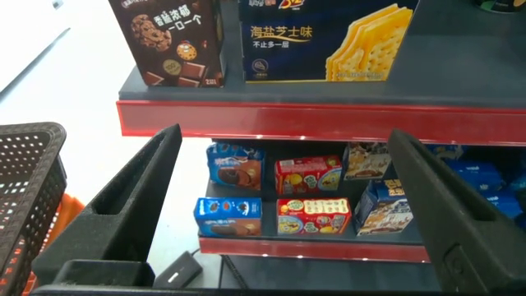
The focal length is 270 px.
Q: how long is the cracker box near (318, 215) actually, not in the image
Report lengths in inches. No need to be exact.
A: Approx. 6 inches.
Q: Hey, which is nearer the camera, the brown cookie box near (173, 28) or the black basket near (31, 141)?
A: The brown cookie box.
